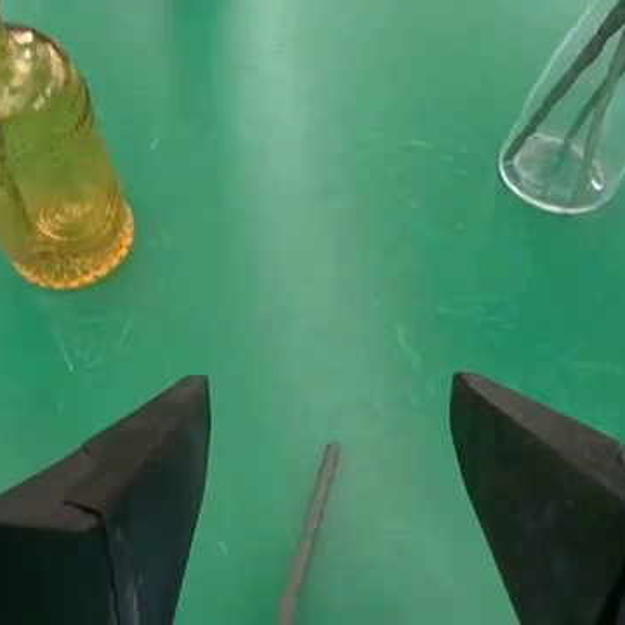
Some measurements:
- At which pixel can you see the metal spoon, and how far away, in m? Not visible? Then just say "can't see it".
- can't see it
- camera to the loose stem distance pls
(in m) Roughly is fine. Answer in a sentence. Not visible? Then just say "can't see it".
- The loose stem sits about 0.21 m away.
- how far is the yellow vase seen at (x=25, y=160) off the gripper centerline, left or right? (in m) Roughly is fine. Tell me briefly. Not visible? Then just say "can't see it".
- Probably 0.10 m left.
